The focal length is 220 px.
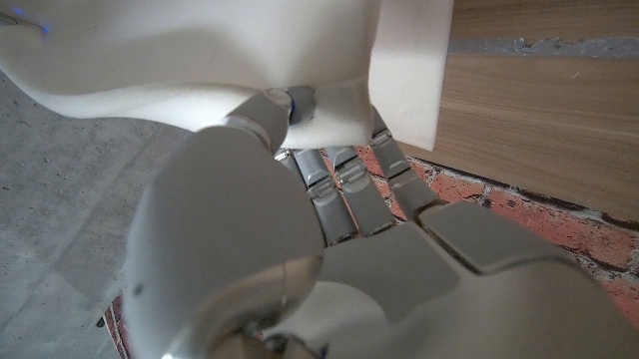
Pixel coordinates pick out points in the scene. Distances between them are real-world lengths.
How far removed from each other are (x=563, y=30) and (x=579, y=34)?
0.012 metres

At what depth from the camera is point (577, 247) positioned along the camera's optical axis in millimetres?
348

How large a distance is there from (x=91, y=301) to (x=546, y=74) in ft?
4.069

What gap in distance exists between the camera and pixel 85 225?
2.262 ft

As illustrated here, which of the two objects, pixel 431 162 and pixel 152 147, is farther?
pixel 152 147

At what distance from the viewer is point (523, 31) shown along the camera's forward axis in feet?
0.716

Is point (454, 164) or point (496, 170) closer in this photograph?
point (496, 170)

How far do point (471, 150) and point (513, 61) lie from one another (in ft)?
0.572

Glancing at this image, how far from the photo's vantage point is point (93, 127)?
2.074 ft

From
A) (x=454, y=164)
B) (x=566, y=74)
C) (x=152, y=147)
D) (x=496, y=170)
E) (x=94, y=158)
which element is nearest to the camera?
(x=566, y=74)

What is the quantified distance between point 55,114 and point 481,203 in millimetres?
1019

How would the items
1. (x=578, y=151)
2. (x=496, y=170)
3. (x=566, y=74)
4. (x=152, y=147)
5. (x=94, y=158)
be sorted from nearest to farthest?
1. (x=566, y=74)
2. (x=578, y=151)
3. (x=496, y=170)
4. (x=94, y=158)
5. (x=152, y=147)

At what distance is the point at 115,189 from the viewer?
0.716 meters

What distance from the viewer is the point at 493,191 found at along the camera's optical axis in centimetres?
42.5

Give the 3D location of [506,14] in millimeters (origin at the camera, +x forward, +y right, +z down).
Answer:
(215, 186, -153)

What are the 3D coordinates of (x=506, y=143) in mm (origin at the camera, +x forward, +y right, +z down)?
(340, 294, -60)

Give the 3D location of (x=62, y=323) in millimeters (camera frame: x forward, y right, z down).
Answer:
(724, -822, 413)

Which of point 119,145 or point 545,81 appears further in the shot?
point 119,145

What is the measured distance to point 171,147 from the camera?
800 millimetres

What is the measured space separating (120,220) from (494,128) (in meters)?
1.038

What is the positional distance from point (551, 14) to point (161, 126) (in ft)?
3.027

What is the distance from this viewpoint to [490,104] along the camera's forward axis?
30.1cm

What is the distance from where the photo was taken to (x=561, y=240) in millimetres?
360
